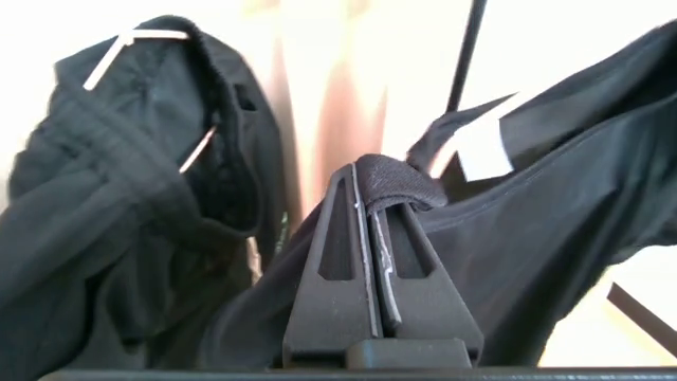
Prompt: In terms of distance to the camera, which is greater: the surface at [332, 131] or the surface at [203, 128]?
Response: The surface at [332, 131] is further away.

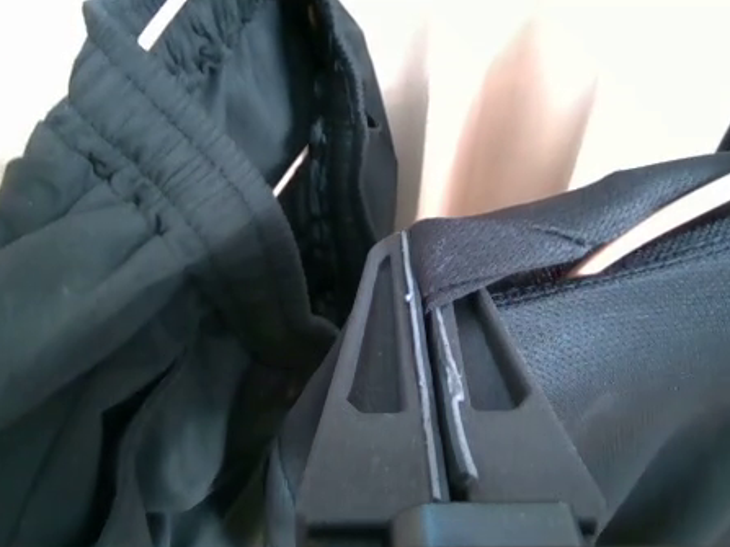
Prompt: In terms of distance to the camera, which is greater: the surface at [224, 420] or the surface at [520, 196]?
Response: The surface at [520, 196] is further away.

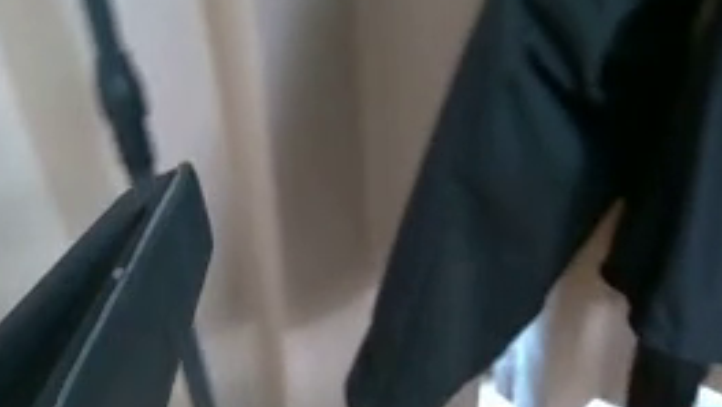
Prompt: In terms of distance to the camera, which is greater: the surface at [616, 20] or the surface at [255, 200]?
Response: The surface at [255, 200] is further away.

